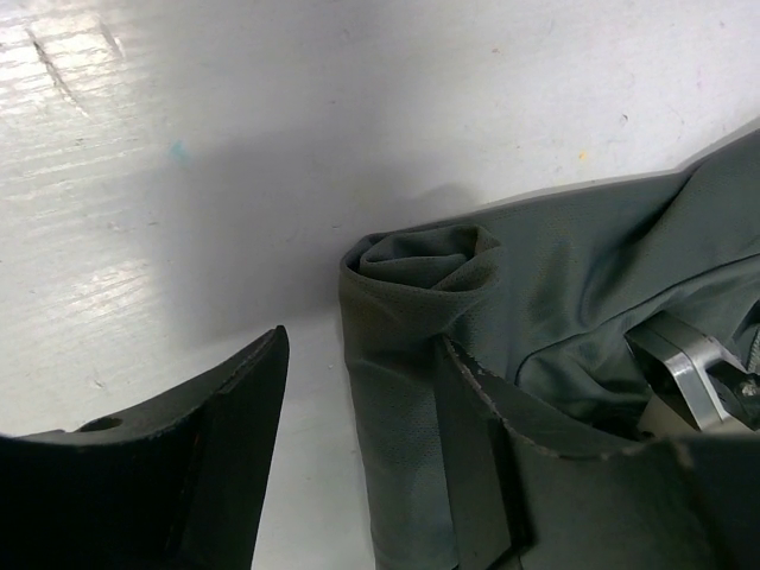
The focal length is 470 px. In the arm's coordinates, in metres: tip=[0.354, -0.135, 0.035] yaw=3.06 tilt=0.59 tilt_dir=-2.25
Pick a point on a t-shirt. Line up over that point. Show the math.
T-shirt: at (404, 356)
Spot straight below the gripper: (348, 326)
Error right in the picture ≈ 0.016 m
Error up in the picture ≈ -0.009 m
Picture right, in the arm's axes = (cos(yaw), sin(yaw)) = (cos(3.06), sin(3.06)) = (-0.997, 0.082)
Picture up, in the arm's axes = (-sin(yaw), cos(yaw)) = (-0.082, -0.997)
Move = error right · picture right + error up · picture up = 0.016 · (-0.997, 0.082) + (-0.009) · (-0.082, -0.997) = (-0.015, 0.010) m
Goal = tip + move = (0.354, -0.135) + (-0.015, 0.010) = (0.339, -0.125) m
Length of the move = √((-0.015)² + 0.010²) = 0.018 m
Lined up before moving (within 0.02 m)? 0.018 < 0.02, so yes
